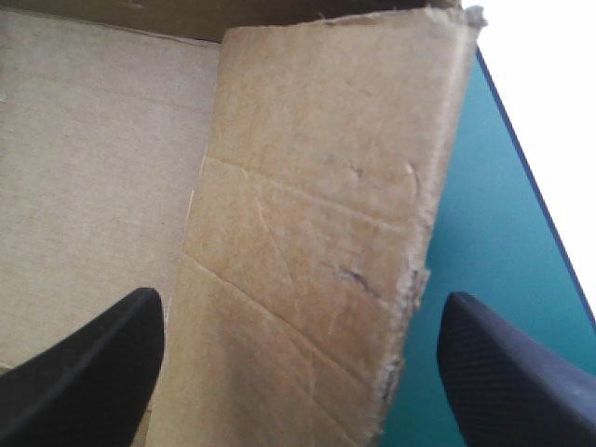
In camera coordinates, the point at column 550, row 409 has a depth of 7.3 cm.
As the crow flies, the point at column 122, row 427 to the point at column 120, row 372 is 1.3 cm.
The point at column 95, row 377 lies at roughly 8.5 cm from the camera.
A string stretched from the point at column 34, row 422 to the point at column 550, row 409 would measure 7.7 cm.
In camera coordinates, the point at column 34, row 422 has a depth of 6.5 cm.
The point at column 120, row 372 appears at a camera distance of 9.6 cm.
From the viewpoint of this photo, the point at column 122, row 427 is 9.9 cm away.
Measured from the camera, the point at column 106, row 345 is 9.0 cm away.
